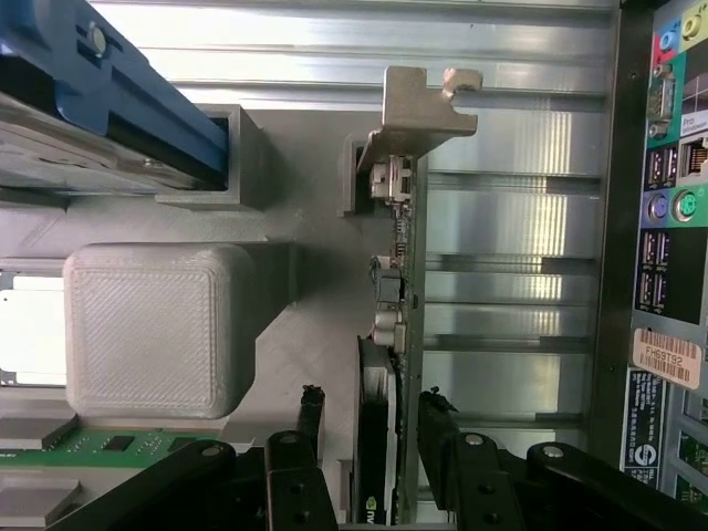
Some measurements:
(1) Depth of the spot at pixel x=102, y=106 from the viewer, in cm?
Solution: About 8.8 centimeters.
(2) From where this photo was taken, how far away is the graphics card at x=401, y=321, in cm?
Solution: It's roughly 13.7 centimeters from the lens.
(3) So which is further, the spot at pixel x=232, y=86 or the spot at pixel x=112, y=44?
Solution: The more distant is the spot at pixel x=232, y=86.
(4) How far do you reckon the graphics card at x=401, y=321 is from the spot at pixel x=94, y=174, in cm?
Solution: About 10.8 centimeters.
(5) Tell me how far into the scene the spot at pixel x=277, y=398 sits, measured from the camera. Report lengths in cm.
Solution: It's 21.4 centimeters away.
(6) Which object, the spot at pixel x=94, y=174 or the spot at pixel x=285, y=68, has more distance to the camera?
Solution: The spot at pixel x=285, y=68.
